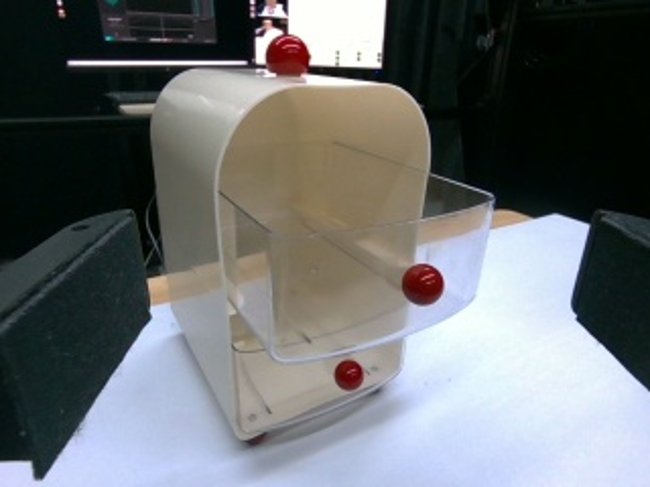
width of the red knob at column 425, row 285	1.6 cm.
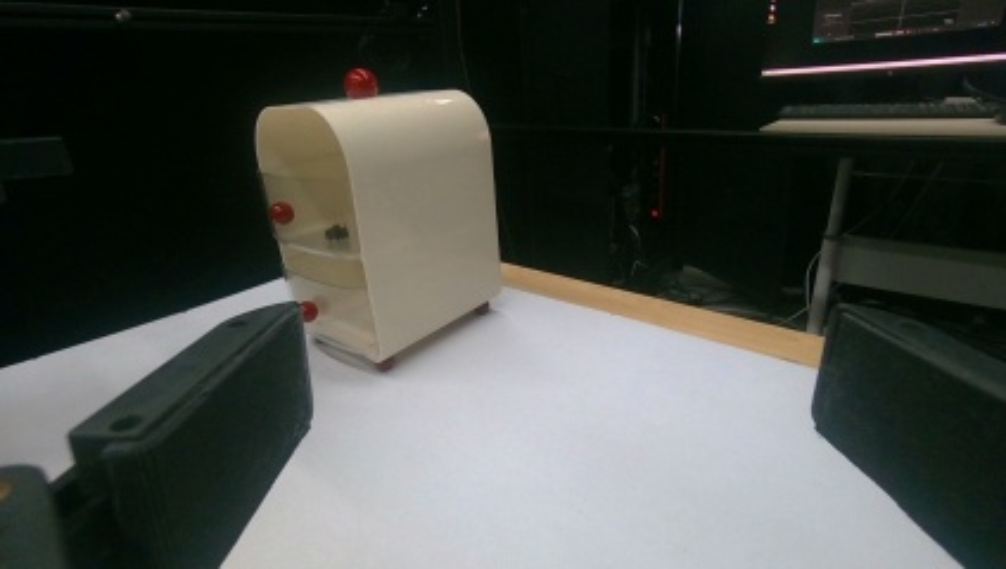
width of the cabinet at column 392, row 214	19.2 cm.
